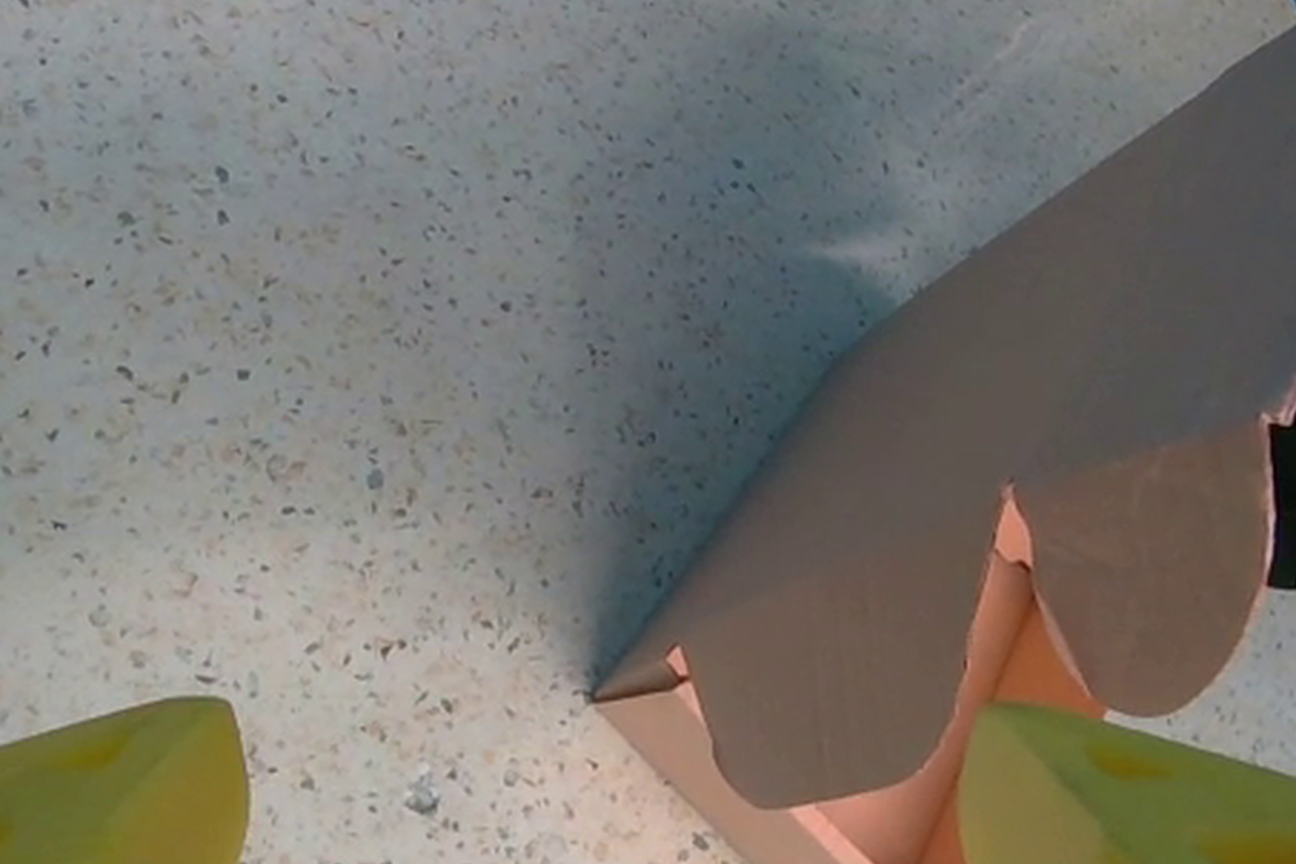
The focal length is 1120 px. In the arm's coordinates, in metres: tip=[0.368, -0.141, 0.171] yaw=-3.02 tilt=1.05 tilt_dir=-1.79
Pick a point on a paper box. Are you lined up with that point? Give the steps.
Paper box: pixel (1105, 336)
Going straight down, the gripper lands at: (185, 851)
Error right in the picture: about 0.107 m
Error up in the picture: about 0.079 m
Picture right, in the arm's axes = (cos(yaw), sin(yaw)) = (cos(-3.02), sin(-3.02)) = (-0.993, -0.121)
Picture up, in the arm's axes = (-sin(yaw), cos(yaw)) = (0.121, -0.993)
Move = error right * picture right + error up * picture up = 0.107 * (-0.993, -0.121) + 0.079 * (0.121, -0.993) = (-0.097, -0.091) m
Target = tip + move = (0.368, -0.141) + (-0.097, -0.091) = (0.271, -0.232) m
Distance to move = sqrt((-0.097)^2 + (-0.091)^2) = 0.133 m
Lined up (within 0.02 m)? 0.133 >= 0.02, so no
